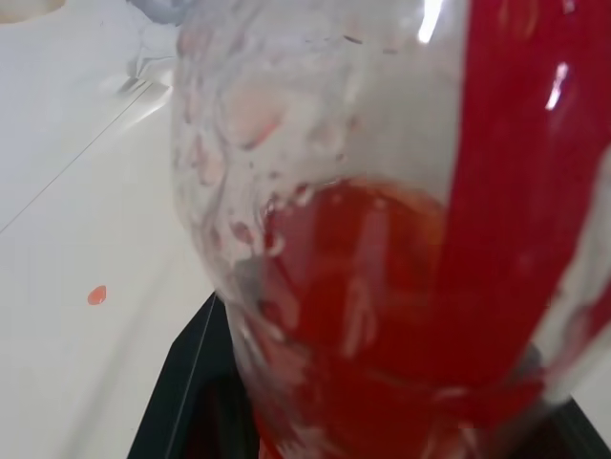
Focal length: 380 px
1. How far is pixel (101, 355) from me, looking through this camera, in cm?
17 cm
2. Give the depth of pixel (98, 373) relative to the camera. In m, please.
0.17 m
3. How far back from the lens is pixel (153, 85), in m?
0.34 m
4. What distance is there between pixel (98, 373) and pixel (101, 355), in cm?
1 cm
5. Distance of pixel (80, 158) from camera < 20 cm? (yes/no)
no
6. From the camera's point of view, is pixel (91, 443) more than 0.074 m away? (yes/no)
yes
